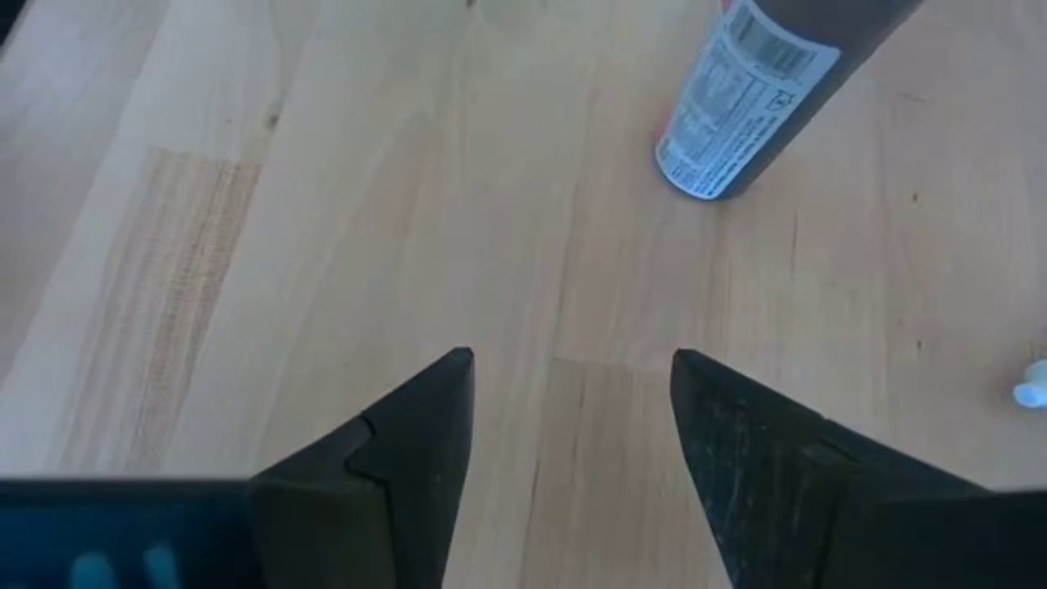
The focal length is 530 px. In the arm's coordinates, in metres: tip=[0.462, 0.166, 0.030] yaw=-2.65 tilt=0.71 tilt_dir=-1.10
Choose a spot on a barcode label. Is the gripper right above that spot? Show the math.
Barcode label: pixel (782, 58)
Spot straight below the gripper: (556, 402)
Offset right in the picture ≈ 0.043 m
Offset up in the picture ≈ 0.063 m
Picture right, in the arm's axes = (cos(yaw), sin(yaw)) = (cos(-2.65), sin(-2.65)) = (-0.882, -0.472)
Picture up, in the arm's axes = (-sin(yaw), cos(yaw)) = (0.472, -0.882)
Move = offset right × picture right + offset up × picture up = 0.043 × (-0.882, -0.472) + 0.063 × (0.472, -0.882) = (-0.008, -0.076) m
New position = tip + move = (0.462, 0.166) + (-0.008, -0.076) = (0.454, 0.090) m
Length of the move = √((-0.008)² + (-0.076)²) = 0.076 m
Lined up (within 0.02 m)? 0.076 ≥ 0.02, so no
